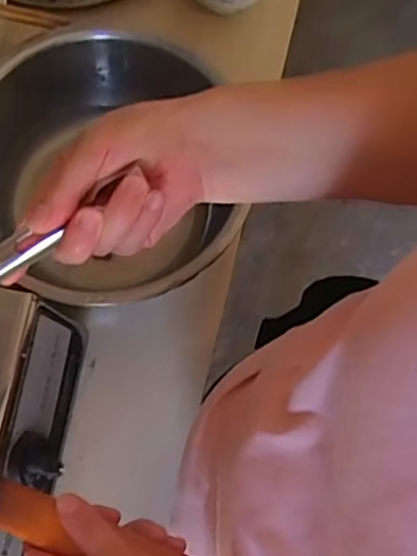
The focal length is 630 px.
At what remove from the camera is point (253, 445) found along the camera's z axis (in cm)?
35.4

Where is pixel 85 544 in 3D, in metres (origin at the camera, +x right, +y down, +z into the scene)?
(-0.068, 0.149, 0.327)

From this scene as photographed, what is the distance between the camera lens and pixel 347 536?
10.09 inches

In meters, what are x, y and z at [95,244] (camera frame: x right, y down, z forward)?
(-0.063, -0.017, 0.350)

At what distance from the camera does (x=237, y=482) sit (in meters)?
0.357

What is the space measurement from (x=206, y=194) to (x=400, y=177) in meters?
0.108

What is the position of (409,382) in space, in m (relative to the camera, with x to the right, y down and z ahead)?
(0.075, 0.042, 0.254)

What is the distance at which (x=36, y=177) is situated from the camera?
2.308 feet

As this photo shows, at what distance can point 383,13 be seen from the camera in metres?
1.817

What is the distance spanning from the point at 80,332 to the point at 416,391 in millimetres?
402

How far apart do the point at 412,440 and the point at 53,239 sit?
0.211 m

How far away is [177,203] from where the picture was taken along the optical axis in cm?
38.3

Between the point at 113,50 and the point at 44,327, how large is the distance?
0.968 ft

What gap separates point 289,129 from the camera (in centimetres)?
38.1

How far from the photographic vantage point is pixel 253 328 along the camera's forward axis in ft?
4.673

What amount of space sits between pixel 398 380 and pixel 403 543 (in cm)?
6.2

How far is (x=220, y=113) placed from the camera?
0.374 m
